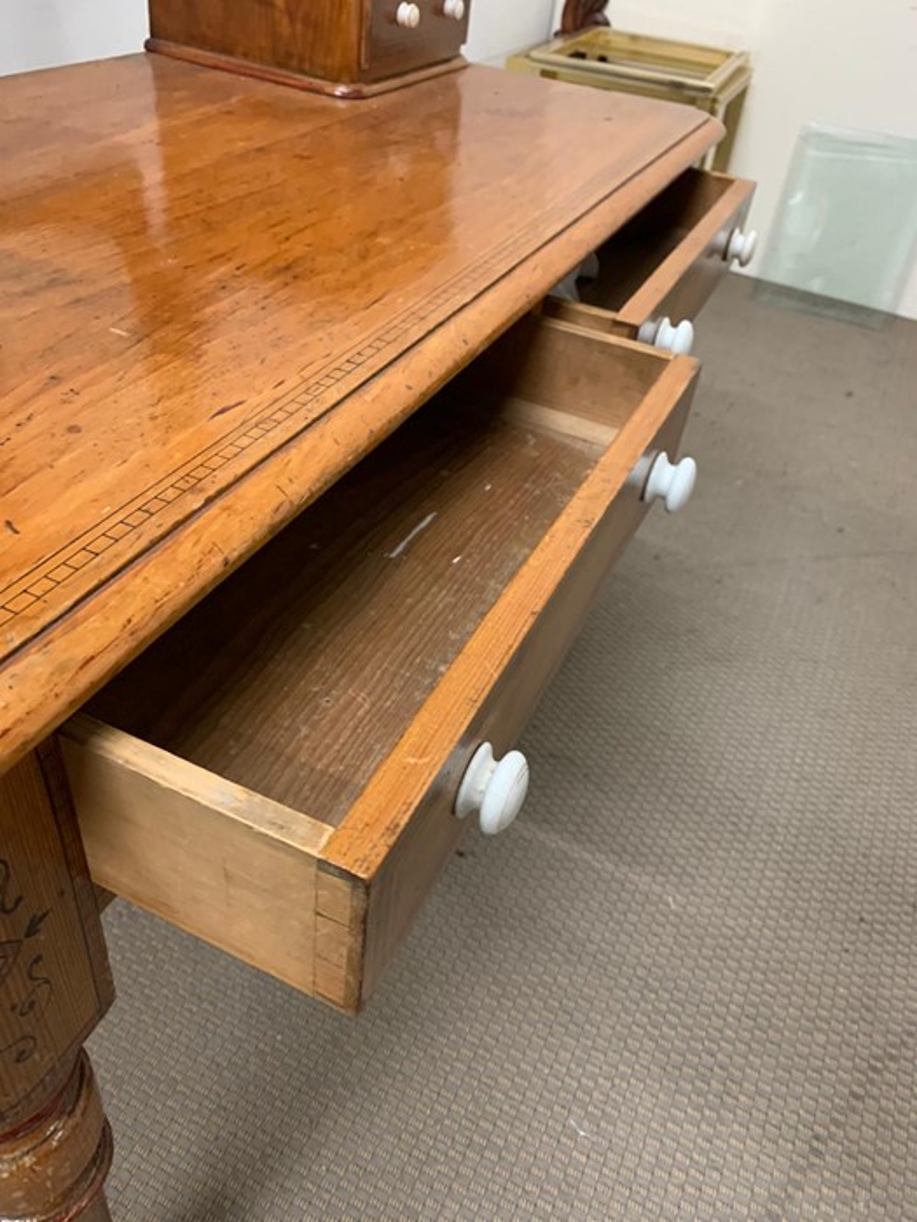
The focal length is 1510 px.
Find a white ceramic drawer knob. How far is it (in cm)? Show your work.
Pixel: (493, 789)
Edges: (481, 830), (509, 751)
Apparent span = sqrt((509 - 481)**2 + (830 - 751)**2) = 84 px
Physical span ~ 4.3 cm
Distance from the camera = focal length * physical span / apparent span = 1510 * 4.3 / 84 = 77.3 cm
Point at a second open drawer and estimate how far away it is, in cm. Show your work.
Pixel: (371, 664)
Edges: (166, 915), (633, 344)
Apparent span = sqrt((633 - 166)**2 + (915 - 344)**2) = 738 px
Physical span ~ 43.9 cm
Distance from the camera = focal length * physical span / apparent span = 1510 * 43.9 / 738 = 89.8 cm
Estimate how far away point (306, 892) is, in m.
0.697
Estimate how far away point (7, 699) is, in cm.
64.3
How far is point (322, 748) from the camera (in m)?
0.888
